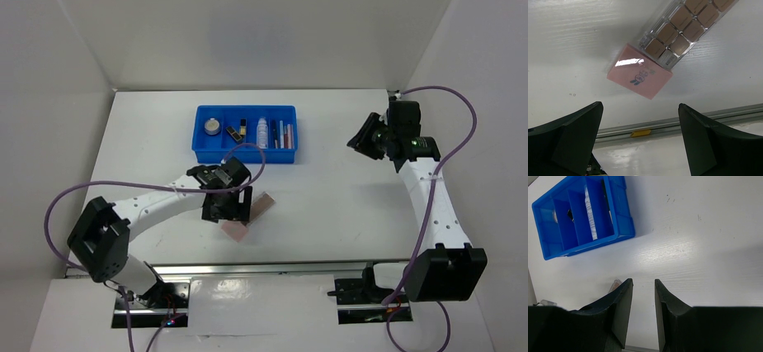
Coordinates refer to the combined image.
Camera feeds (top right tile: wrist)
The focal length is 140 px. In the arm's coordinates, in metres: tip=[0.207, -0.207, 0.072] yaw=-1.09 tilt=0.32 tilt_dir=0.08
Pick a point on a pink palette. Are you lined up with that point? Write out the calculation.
Pink palette: at (641, 75)
Where the gripper would land: (636, 80)
Gap right in the image: about 0.007 m
Gap up in the image: about 0.007 m
Image right, in the arm's axes = (cos(yaw), sin(yaw)) = (cos(-1.09), sin(-1.09)) = (0.462, -0.887)
Image up, in the arm's axes = (-sin(yaw), cos(yaw)) = (0.887, 0.462)
Move = gap right * image right + gap up * image up = 0.007 * (0.462, -0.887) + 0.007 * (0.887, 0.462) = (0.009, -0.003) m
Target = tip + move = (0.207, -0.207) + (0.009, -0.003) = (0.216, -0.210) m
Length of the move = sqrt(0.009^2 + (-0.003)^2) = 0.009 m
Lined up (within 0.02 m)? 0.009 < 0.02, so yes
